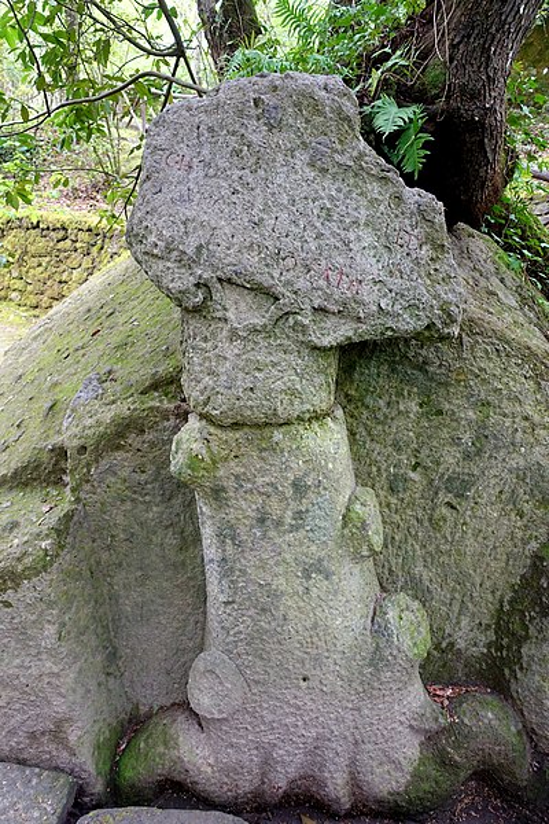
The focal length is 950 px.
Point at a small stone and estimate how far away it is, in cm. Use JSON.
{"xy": [158, 817], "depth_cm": 336.7}
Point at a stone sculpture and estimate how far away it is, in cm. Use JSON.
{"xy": [288, 464], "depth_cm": 320.7}
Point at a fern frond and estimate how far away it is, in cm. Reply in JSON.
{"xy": [412, 144], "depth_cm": 361.2}
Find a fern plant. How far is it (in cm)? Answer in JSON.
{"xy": [401, 132], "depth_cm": 371.3}
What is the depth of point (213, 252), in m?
3.03
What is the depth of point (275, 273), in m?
3.04
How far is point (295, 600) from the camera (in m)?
3.33
